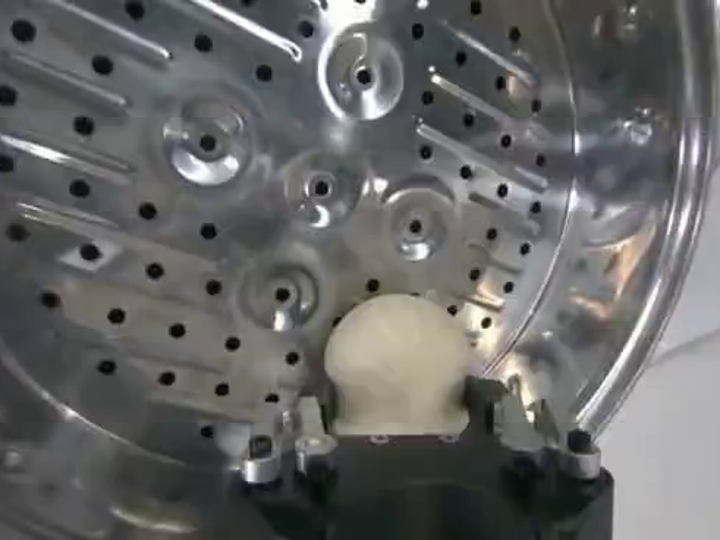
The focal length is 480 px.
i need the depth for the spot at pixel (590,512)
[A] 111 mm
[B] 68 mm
[A] 111 mm
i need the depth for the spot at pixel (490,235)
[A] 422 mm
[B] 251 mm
[B] 251 mm
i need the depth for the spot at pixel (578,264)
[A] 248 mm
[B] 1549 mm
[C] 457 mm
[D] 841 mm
[A] 248 mm
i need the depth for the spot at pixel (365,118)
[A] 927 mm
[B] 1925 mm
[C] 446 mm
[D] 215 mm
[D] 215 mm
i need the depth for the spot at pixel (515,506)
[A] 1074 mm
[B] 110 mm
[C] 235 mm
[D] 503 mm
[B] 110 mm
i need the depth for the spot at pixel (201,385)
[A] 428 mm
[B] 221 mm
[B] 221 mm
